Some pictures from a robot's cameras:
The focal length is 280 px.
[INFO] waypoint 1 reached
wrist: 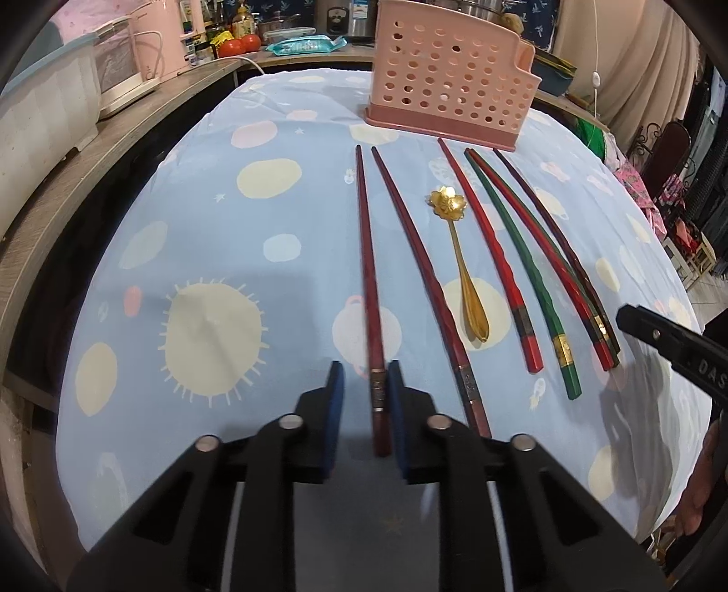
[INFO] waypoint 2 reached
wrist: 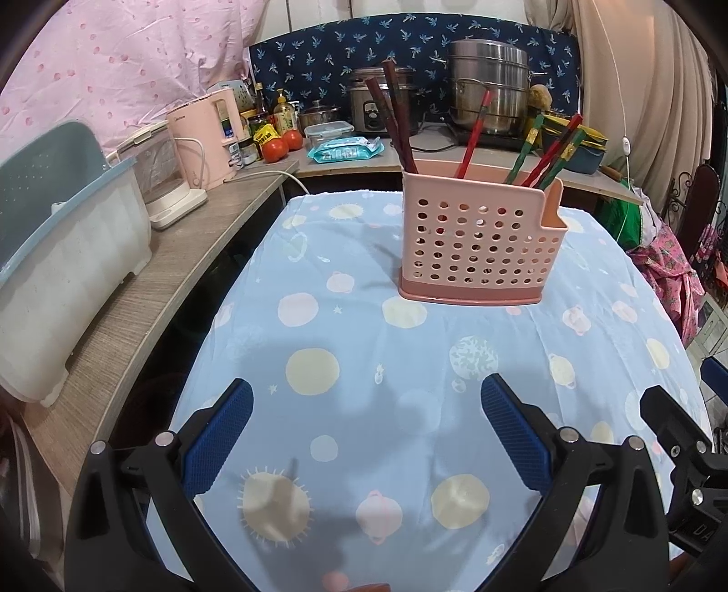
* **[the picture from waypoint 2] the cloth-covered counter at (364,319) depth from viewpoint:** 11.9 inches.
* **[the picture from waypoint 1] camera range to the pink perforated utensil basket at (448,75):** 8.0 inches.
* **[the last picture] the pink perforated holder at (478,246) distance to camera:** 10.4 inches.
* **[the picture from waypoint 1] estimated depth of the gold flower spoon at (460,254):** 6.7 inches.
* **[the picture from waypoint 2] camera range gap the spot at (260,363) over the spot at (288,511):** 4.1 inches.
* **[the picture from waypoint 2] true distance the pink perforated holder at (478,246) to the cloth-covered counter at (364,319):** 5.6 inches.
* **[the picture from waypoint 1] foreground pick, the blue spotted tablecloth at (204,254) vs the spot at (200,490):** The spot at (200,490).
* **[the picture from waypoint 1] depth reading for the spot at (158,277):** 5.7 inches.
